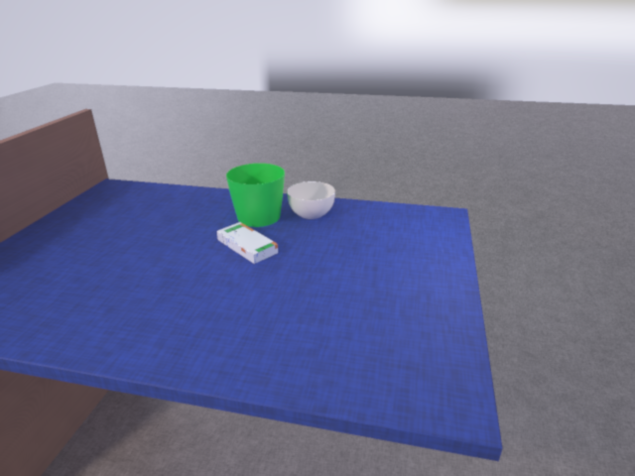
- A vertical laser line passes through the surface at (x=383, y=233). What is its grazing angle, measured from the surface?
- about 90 degrees
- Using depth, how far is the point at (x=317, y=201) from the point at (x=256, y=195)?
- about 14.4 centimetres
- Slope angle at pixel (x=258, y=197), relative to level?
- about 82 degrees
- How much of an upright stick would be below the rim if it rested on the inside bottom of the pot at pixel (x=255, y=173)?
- about 11.0 centimetres
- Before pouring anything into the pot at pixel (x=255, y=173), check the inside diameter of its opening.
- about 13.8 centimetres
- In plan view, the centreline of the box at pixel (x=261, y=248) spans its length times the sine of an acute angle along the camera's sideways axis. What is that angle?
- about 43 degrees
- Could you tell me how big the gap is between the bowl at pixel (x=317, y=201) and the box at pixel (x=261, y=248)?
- about 12.6 centimetres
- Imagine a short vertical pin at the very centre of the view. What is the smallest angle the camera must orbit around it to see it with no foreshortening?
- about 29 degrees
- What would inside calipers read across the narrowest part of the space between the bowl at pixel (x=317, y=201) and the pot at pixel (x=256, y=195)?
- about 1.1 centimetres
